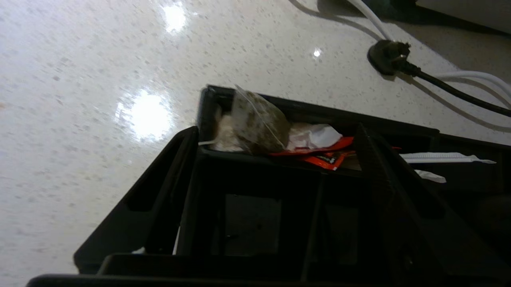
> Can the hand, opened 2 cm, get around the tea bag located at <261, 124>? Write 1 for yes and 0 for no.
0
